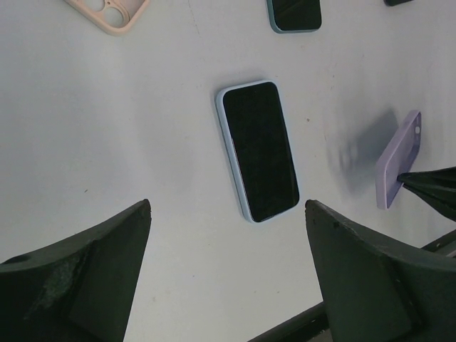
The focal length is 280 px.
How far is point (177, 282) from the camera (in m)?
0.282
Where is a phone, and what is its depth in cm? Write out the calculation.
Pixel: (249, 108)
Endpoints: (244, 84), (272, 217)
Span in the image = √((272 − 244)² + (217 − 84)²) = 136 px
Physical span ≈ 14.8 cm
Depth = focal length × physical span / span in the image = 280 × 14.8 / 136 = 30.5 cm
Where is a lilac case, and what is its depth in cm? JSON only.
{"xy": [400, 154], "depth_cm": 36.7}
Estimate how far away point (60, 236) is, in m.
0.231
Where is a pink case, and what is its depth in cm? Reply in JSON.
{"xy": [133, 13], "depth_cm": 24.2}
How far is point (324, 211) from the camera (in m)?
0.121
